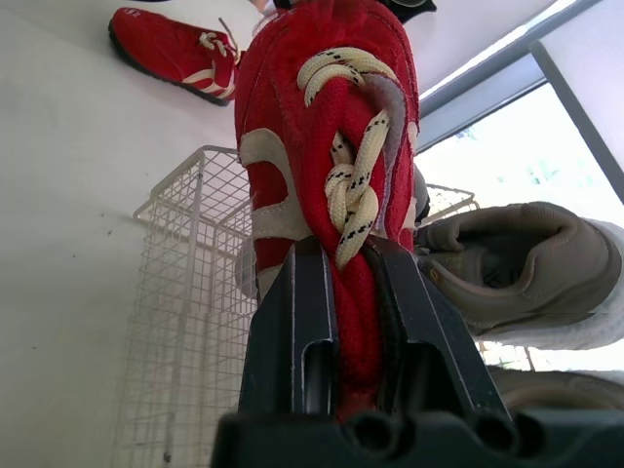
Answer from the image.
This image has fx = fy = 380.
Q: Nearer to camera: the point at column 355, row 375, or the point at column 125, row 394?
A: point at column 355, row 375
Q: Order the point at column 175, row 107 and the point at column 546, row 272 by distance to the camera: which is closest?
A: point at column 546, row 272
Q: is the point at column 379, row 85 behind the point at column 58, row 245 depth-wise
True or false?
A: false
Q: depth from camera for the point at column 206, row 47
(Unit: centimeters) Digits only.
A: 40.6
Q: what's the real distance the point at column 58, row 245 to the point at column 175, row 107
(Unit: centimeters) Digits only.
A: 21.2
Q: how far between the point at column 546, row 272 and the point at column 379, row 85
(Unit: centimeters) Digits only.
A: 16.2
